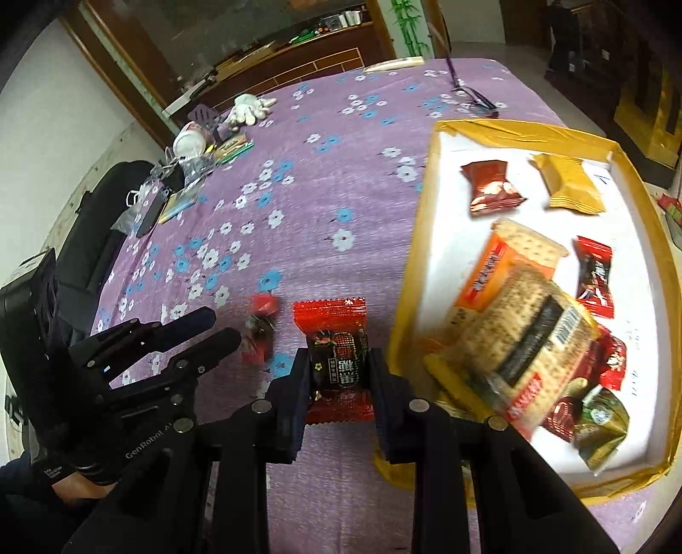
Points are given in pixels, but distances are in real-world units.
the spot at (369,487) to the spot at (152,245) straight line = 50.3 centimeters
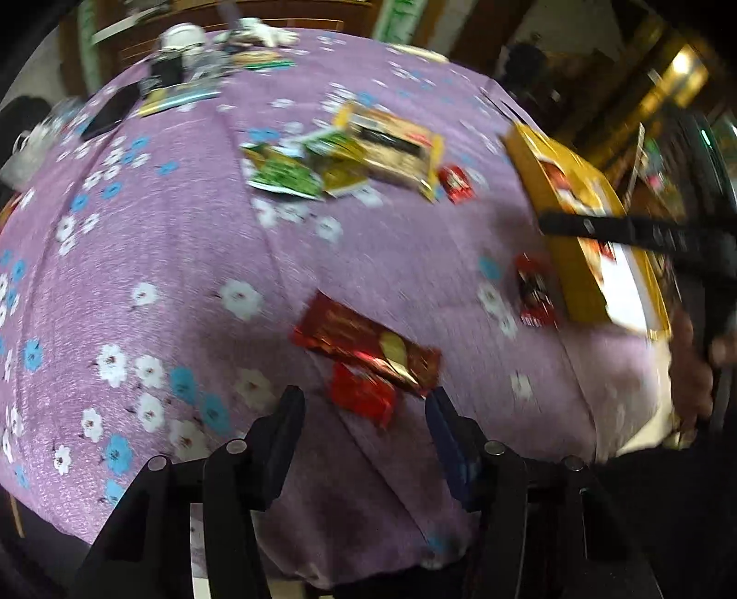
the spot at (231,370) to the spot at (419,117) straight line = 35.1 centimeters
